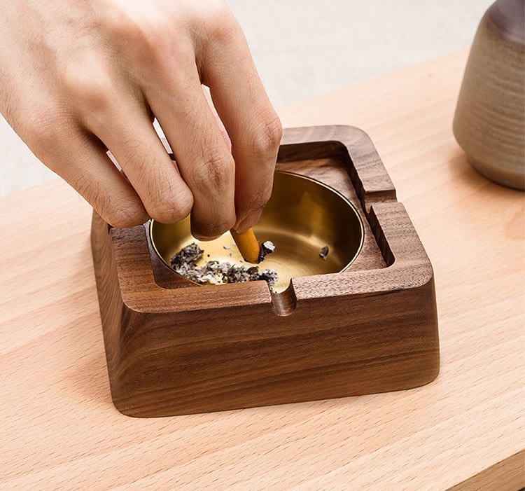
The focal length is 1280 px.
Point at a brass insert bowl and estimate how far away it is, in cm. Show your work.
Position in the image: (286, 228)
Edges: (152, 243), (362, 224)
Size in pixels = √((362 - 152)² + (243 - 224)²) = 211 px
Real size ≈ 8.2 cm
Distance = focal length · real size / size in pixels = 1280 · 8.2 / 211 = 49.7 cm
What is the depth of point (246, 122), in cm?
41.9
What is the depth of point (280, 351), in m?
0.433
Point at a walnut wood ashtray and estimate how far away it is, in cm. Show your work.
Position in the image: (268, 325)
Edges: (106, 353), (428, 258)
Size in pixels = √((428 - 106)² + (353 - 258)²) = 336 px
Real size ≈ 11.4 cm
Distance = focal length · real size / size in pixels = 1280 · 11.4 / 336 = 43.4 cm
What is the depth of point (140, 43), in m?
0.392
